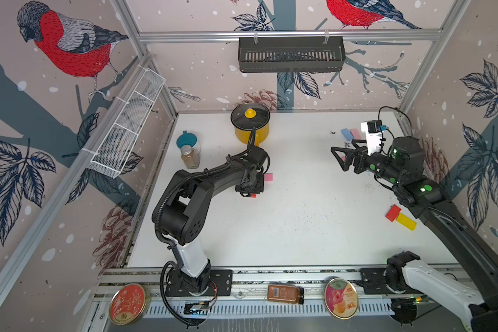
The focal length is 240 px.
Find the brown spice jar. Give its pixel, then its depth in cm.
(189, 156), 96.2 cm
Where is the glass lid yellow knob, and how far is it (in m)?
(247, 116), 1.035 m
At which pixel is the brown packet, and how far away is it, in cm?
(281, 292), 69.3 cm
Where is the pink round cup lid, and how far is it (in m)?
(341, 297), 0.690 m
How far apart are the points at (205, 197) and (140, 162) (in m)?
0.656
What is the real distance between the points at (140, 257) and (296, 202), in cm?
57.0
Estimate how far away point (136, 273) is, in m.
0.779
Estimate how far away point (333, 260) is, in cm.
79.1
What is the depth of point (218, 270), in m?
0.767
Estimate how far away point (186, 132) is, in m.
1.058
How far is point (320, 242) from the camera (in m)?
0.832
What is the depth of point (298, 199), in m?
0.928
